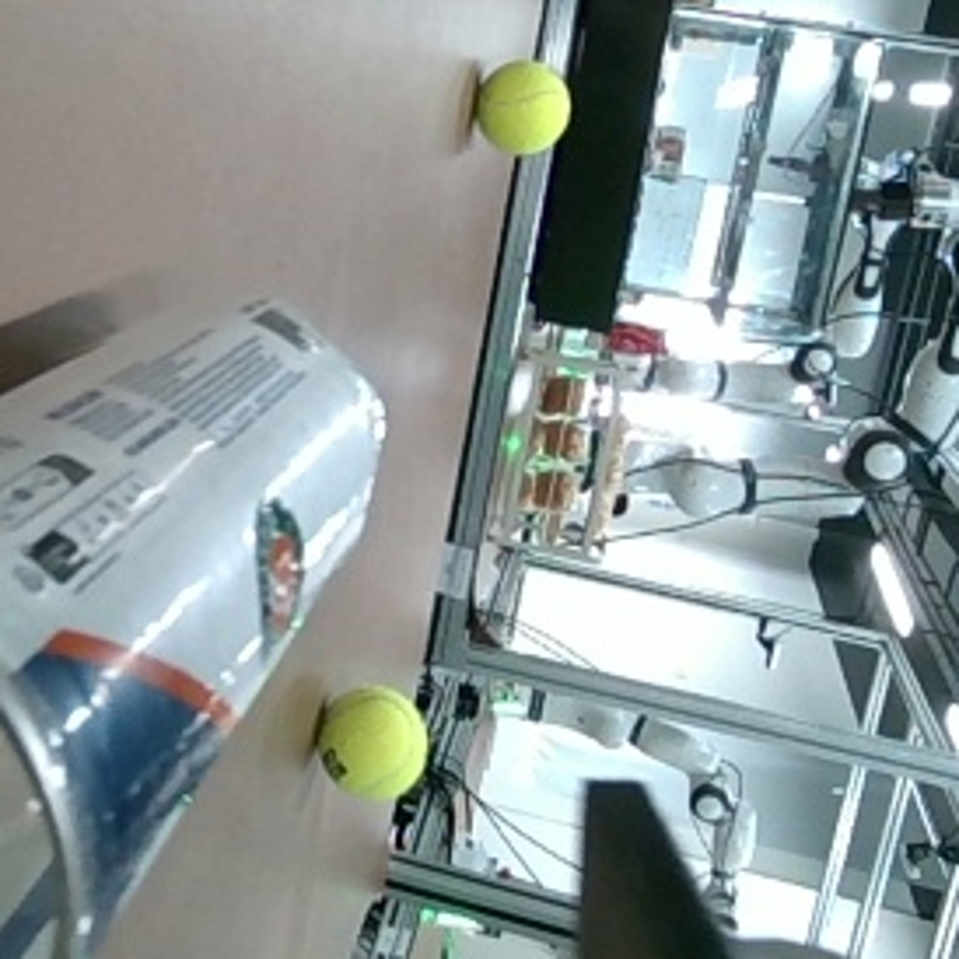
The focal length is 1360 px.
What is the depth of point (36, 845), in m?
0.196
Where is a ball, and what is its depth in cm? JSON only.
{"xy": [372, 743], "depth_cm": 80.4}
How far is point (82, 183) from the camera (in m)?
0.301
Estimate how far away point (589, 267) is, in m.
2.020
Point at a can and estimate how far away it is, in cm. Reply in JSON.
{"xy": [8, 631], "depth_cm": 15.7}
